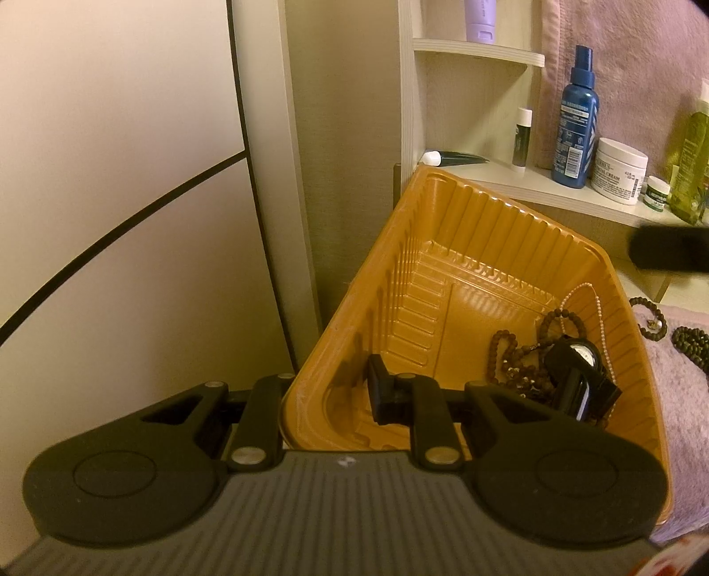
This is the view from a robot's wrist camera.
**Question:** What distance separates the spot at pixel (76, 363) from the camera?
(A) 0.470 m
(B) 0.114 m
(C) 0.232 m
(D) 0.056 m
**Answer:** (C) 0.232 m

**Question:** What distance separates the spot at pixel (545, 299) from the camera?
(A) 0.273 m
(B) 0.458 m
**Answer:** (A) 0.273 m

**Question:** What distance separates the spot at pixel (501, 93) from the camera?
(A) 1.192 m
(B) 2.340 m
(C) 0.310 m
(D) 0.608 m
**Answer:** (C) 0.310 m

**Question:** What distance separates the spot at pixel (497, 63) from the camera?
(A) 0.448 m
(B) 0.289 m
**Answer:** (B) 0.289 m

